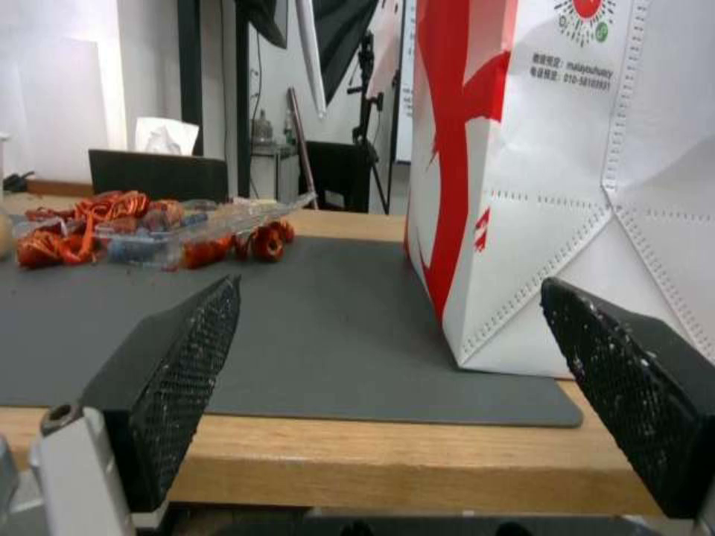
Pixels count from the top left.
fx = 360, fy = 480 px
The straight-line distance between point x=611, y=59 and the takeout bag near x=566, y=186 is 6.4 cm.
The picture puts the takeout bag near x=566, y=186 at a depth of 24.2 cm.
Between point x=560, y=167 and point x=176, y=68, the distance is 103.1 cm.
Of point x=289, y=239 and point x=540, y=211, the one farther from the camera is point x=289, y=239.
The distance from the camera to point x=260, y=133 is 195.3 cm.
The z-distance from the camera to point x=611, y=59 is 22.8 cm.
